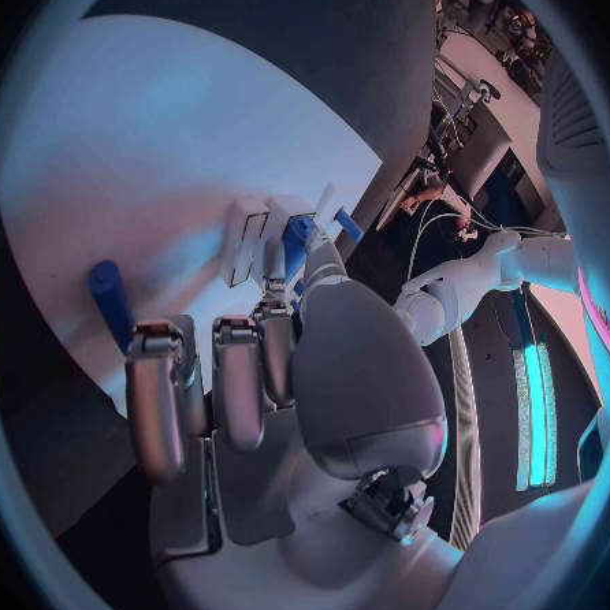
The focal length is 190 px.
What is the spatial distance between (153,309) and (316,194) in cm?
16.0

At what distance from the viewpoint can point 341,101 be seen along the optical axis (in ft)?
0.335

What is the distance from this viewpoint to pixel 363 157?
0.194m

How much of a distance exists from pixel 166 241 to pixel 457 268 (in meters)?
0.447

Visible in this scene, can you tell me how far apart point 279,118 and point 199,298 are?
116mm

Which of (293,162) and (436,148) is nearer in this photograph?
(293,162)

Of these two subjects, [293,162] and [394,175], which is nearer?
[293,162]

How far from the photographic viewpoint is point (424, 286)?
0.321m

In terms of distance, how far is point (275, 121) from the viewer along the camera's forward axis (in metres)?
0.080

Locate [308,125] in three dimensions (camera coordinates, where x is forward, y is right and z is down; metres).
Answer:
(0.098, 0.002, -0.094)

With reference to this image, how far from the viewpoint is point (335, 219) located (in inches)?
9.50

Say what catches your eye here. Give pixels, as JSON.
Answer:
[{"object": "cylinder", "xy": [108, 298]}]

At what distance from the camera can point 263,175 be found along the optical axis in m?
0.103

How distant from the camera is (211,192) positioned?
8.2 cm

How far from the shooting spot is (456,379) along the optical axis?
203.8 centimetres

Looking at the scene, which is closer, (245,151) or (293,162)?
(245,151)

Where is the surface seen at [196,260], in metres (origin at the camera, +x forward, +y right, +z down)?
(0.103, -0.069, -0.022)

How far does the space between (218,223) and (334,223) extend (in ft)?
0.630
